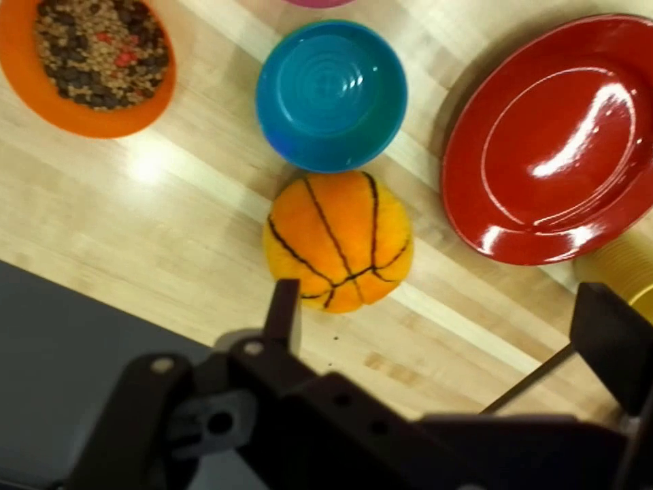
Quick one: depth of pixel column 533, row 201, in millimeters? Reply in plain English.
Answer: 524 mm or so.
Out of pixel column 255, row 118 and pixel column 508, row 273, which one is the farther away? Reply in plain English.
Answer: Pixel column 508, row 273.
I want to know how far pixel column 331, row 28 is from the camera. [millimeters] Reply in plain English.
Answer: 396 mm from the camera.
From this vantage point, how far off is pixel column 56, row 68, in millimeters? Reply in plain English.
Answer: Approximately 385 mm.
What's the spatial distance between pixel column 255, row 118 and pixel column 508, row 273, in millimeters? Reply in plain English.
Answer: Best guess: 346 mm.
